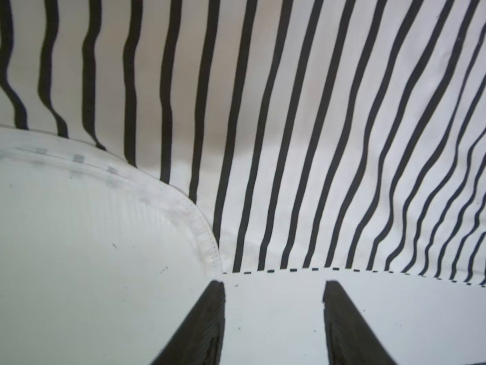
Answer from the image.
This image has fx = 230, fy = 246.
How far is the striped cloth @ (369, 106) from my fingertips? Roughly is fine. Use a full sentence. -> Right now, the striped cloth @ (369, 106) is 0.12 m from the gripper tips.
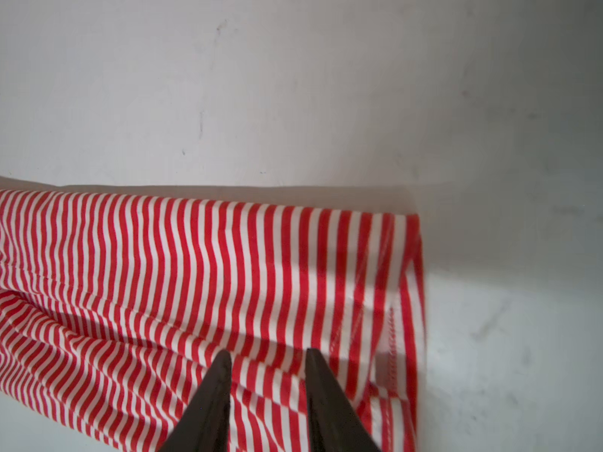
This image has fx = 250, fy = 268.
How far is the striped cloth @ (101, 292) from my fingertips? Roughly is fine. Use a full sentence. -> Right now, the striped cloth @ (101, 292) is 0.15 m from the gripper tips.
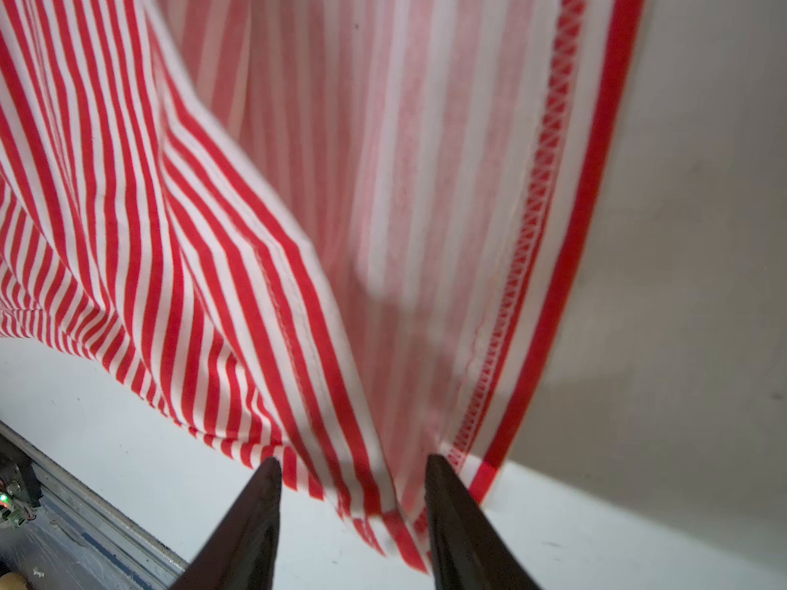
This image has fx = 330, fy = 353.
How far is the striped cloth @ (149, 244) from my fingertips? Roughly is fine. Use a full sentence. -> Right now, the striped cloth @ (149, 244) is 0.11 m from the gripper tips.
